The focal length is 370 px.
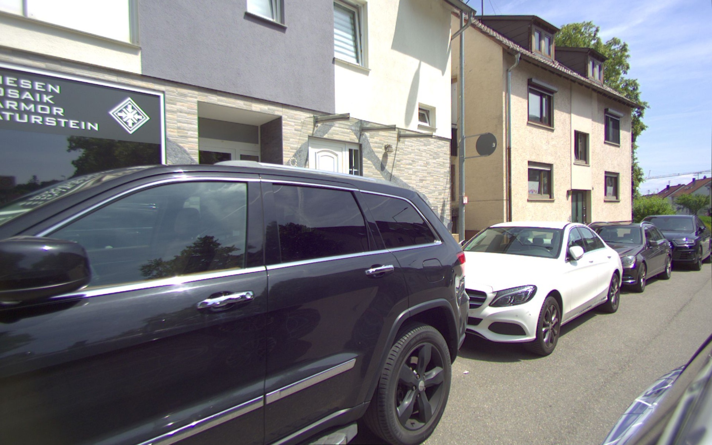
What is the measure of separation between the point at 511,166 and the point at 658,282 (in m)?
5.14

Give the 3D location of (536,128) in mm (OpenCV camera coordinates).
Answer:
(6854, -3212, 13632)

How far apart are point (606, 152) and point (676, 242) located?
301 inches

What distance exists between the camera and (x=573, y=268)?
184 inches

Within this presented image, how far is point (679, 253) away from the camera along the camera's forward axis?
11.1m

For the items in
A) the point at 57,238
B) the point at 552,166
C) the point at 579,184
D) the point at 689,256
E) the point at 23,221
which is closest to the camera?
the point at 57,238

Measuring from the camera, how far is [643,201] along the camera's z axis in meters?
25.1

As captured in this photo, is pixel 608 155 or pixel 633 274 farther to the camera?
pixel 608 155

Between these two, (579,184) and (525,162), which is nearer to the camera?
(525,162)

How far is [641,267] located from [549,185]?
7.77 meters

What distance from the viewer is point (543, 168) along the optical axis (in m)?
14.3

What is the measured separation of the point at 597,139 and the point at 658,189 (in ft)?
37.7

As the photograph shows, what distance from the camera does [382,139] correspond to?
8.43 meters

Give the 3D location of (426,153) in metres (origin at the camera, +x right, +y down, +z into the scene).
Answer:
(1.94, -1.61, 9.50)

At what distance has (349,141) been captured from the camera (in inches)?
307

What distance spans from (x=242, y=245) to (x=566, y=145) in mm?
15637

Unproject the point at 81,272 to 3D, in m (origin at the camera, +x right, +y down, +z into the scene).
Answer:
(-1.87, 0.36, 2.55)

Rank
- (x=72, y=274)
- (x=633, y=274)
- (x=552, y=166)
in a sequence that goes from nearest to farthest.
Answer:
(x=72, y=274), (x=633, y=274), (x=552, y=166)

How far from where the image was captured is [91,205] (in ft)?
4.55

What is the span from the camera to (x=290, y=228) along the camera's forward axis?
5.97 feet

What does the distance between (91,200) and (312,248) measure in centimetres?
181

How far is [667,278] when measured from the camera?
30.8ft

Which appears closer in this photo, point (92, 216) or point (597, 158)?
point (92, 216)
